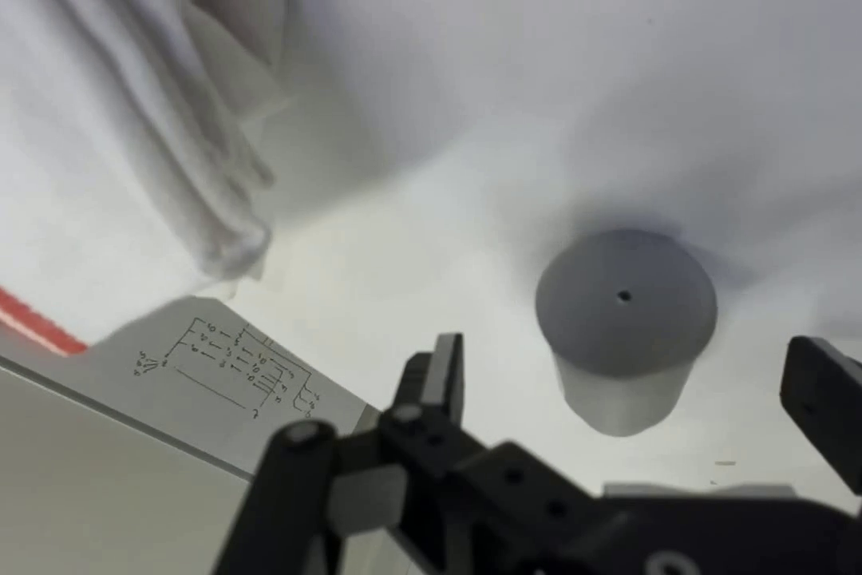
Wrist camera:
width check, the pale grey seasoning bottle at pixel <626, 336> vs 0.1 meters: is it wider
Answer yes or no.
no
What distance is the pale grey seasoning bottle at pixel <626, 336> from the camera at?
about 146 millimeters
